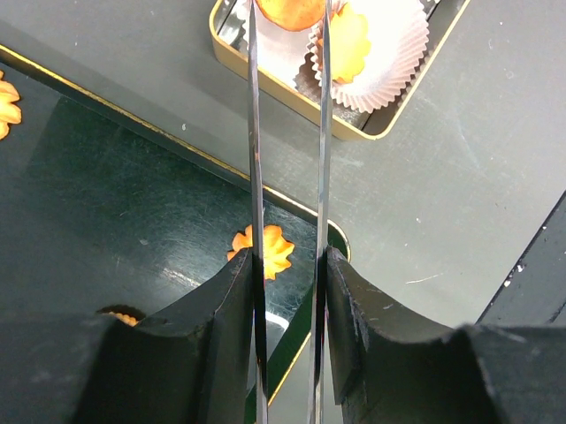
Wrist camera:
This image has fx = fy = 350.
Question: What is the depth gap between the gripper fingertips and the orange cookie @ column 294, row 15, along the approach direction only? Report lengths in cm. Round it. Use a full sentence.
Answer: Along the tool axis, the orange cookie @ column 294, row 15 sits beyond the tool tip by 11cm.

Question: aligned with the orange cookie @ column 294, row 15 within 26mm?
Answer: no

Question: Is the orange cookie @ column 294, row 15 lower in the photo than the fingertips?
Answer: No.

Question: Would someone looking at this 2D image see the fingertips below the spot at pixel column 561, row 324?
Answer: No.

